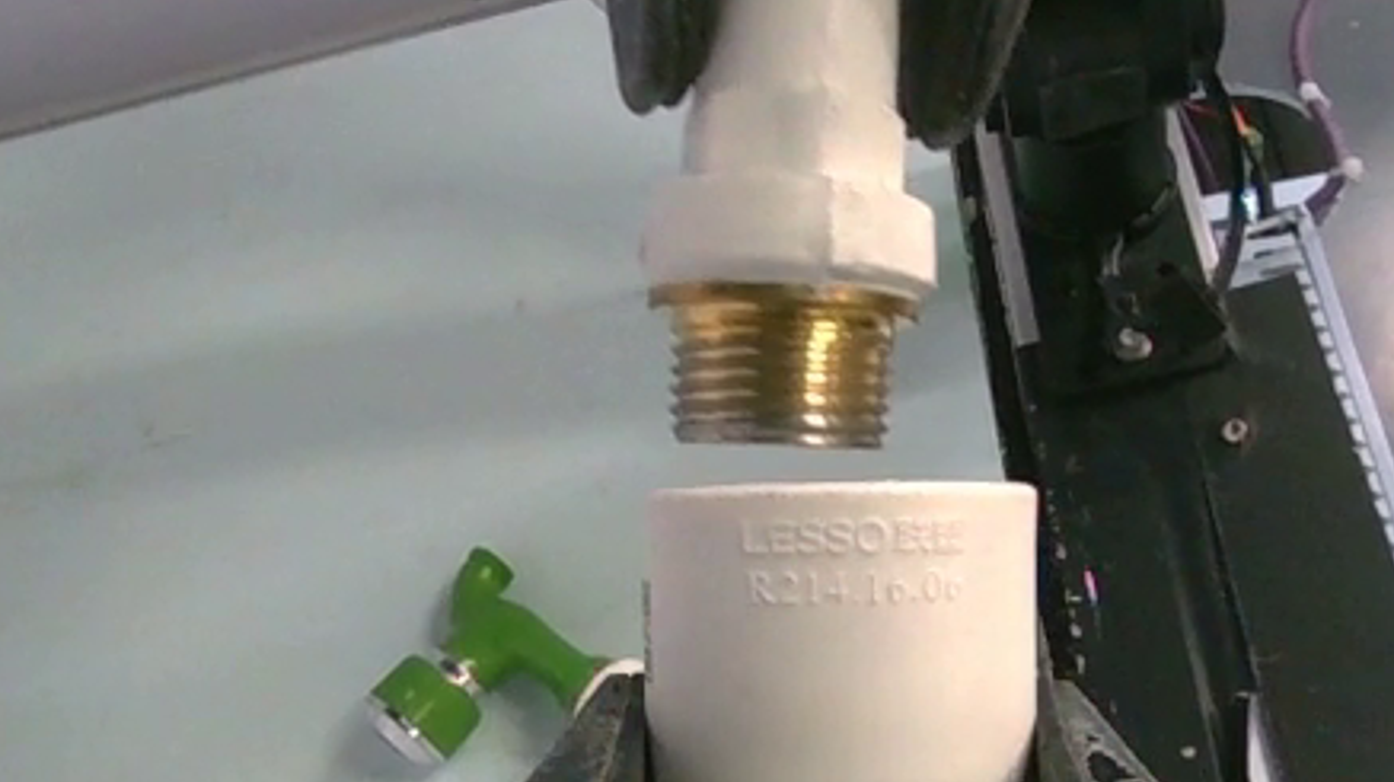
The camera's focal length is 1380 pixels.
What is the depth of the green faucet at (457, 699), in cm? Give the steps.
Real span ~ 6.9 cm
Edge pixels: (407, 753), (536, 616)
Span in the image = sqrt((536 - 407)**2 + (753 - 616)**2) = 188 px
Depth = focal length * real span / span in the image = 1380 * 6.9 / 188 = 50.6 cm
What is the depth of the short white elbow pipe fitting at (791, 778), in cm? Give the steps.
Real span ~ 3.2 cm
Edge pixels: (655, 778), (1022, 778)
Span in the image = 1022 - 655 = 367 px
Depth = focal length * real span / span in the image = 1380 * 3.2 / 367 = 12.0 cm
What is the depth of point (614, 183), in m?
0.668
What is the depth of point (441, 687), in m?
0.512
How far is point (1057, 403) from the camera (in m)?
0.552
